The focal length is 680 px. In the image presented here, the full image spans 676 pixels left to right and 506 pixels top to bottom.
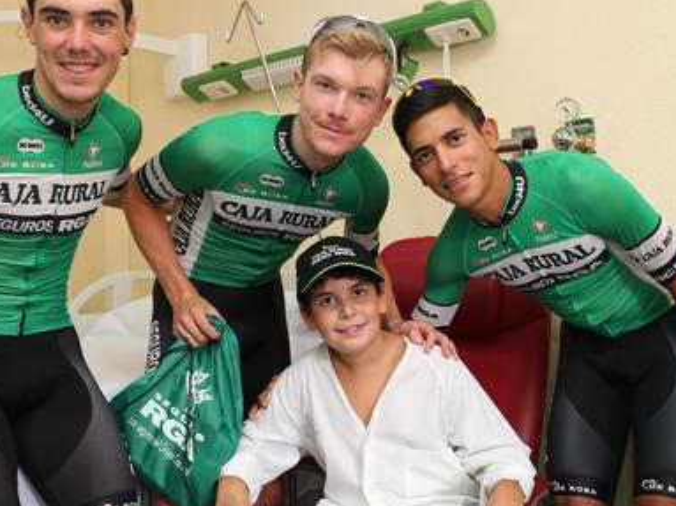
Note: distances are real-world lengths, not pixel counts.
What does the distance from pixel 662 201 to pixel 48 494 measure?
1675 millimetres

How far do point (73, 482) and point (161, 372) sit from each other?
263mm

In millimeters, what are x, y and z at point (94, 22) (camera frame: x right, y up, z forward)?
(-469, 445, 1302)

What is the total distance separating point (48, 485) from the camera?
132 centimetres

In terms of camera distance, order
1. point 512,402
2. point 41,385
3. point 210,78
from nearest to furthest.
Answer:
point 41,385 < point 512,402 < point 210,78

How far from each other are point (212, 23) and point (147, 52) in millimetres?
502

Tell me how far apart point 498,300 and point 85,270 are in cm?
260

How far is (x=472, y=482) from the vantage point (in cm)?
133

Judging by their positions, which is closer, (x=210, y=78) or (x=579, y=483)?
(x=579, y=483)

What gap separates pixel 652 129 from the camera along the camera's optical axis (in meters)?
1.87

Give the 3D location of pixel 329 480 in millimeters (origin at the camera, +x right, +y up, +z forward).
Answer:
(-17, -459, 1383)

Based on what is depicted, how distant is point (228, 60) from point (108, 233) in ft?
4.15

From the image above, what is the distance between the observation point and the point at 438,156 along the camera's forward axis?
57.5 inches

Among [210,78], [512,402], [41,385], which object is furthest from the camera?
[210,78]

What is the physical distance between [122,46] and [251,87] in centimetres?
151

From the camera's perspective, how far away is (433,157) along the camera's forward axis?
4.84 ft

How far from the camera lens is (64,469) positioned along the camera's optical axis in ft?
4.32

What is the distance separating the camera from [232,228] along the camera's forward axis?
1634 mm

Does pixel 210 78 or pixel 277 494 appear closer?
pixel 277 494

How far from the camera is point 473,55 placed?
222 centimetres

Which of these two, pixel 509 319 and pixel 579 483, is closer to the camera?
pixel 579 483

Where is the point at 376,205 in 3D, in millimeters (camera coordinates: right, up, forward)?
(99, 121, 1722)

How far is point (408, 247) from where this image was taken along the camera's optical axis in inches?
80.2
